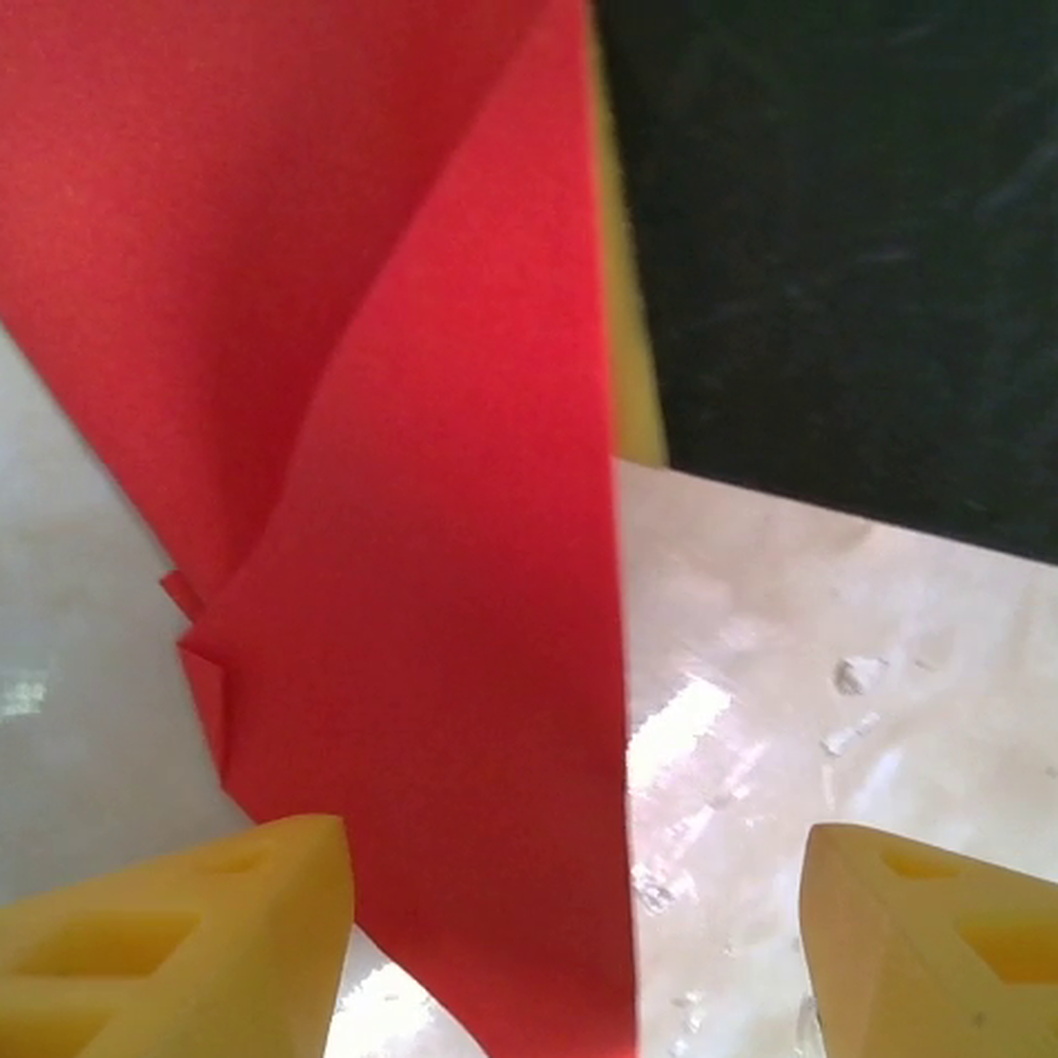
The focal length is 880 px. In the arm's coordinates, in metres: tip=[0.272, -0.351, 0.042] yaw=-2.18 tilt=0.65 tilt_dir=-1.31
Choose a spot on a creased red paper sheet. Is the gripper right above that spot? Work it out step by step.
Creased red paper sheet: at (281, 239)
Where the gripper would land: (487, 799)
Gap right in the image ≈ -0.028 m
Gap up in the image ≈ 0.071 m
Image right, in the arm's axes = (cos(yaw), sin(yaw)) = (cos(-2.18), sin(-2.18)) = (-0.572, -0.820)
Image up, in the arm's axes = (-sin(yaw), cos(yaw)) = (0.820, -0.572)
Move = gap right × image right + gap up × image up = -0.028 × (-0.572, -0.820) + 0.071 × (0.820, -0.572) = (0.074, -0.018) m
Target = tip + move = (0.272, -0.351) + (0.074, -0.018) = (0.346, -0.369) m
Length of the move = √(0.074² + (-0.018)²) = 0.076 m
Lined up (within 0.02 m)? 0.076 ≥ 0.02, so no
